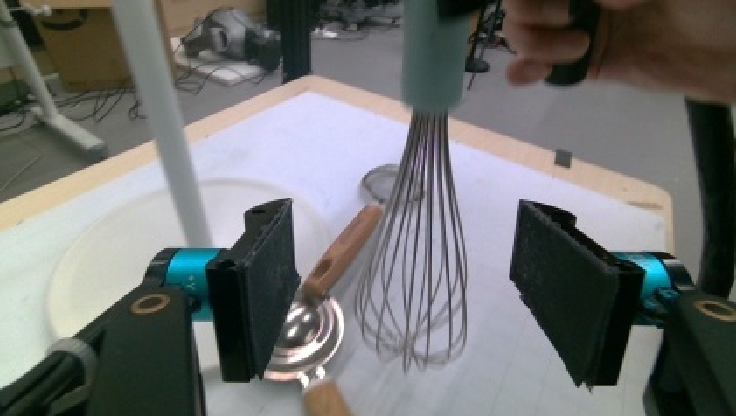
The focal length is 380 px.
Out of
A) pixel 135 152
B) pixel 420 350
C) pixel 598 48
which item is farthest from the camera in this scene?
pixel 135 152

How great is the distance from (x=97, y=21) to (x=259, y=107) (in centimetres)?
181.5

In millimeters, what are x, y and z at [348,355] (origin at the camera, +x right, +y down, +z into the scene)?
(-13, 101, 259)

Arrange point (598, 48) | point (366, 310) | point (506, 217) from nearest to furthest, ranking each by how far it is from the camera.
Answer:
point (598, 48) → point (366, 310) → point (506, 217)

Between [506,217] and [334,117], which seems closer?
[506,217]

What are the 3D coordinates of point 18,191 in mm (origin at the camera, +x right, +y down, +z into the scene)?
(-1174, -56, 1262)

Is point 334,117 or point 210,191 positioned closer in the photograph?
point 210,191

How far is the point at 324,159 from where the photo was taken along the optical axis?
44.7 centimetres

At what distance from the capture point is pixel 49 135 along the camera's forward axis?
153.7cm

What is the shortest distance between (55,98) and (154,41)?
2.146m

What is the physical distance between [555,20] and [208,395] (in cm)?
28.3

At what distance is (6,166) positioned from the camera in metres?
1.361

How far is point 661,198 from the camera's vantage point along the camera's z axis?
0.467 meters

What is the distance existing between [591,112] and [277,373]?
2.445 meters

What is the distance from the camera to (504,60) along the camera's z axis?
277.6cm

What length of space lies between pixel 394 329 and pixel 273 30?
240.2 centimetres

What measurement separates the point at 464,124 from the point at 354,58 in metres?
2.111

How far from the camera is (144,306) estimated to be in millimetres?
66

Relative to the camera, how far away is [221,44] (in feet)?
7.310

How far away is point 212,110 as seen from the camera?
1837mm

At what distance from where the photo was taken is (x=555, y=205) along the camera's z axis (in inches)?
16.31

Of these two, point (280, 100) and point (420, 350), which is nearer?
point (420, 350)

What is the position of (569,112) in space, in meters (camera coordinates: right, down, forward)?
(1.141, -0.542, 2.146)
